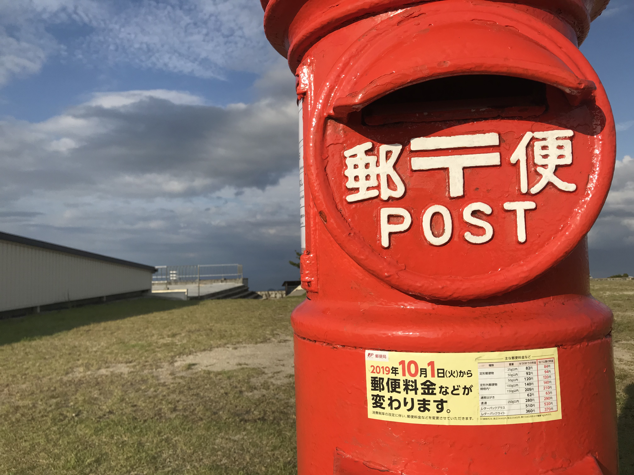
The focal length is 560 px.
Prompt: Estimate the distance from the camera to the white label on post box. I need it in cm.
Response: Estimated at 62.6 cm.

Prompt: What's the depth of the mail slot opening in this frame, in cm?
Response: I'd estimate 68.4 cm.

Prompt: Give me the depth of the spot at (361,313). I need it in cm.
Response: Depth: 66.5 cm.

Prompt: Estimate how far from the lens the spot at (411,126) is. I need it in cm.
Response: Its depth is about 65.2 cm.

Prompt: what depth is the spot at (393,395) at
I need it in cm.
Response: The spot at (393,395) sits about 64.1 cm away.

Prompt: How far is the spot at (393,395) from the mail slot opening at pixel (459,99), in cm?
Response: About 36.0 cm apart.

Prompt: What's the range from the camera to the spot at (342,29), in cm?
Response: Close to 71.7 cm.

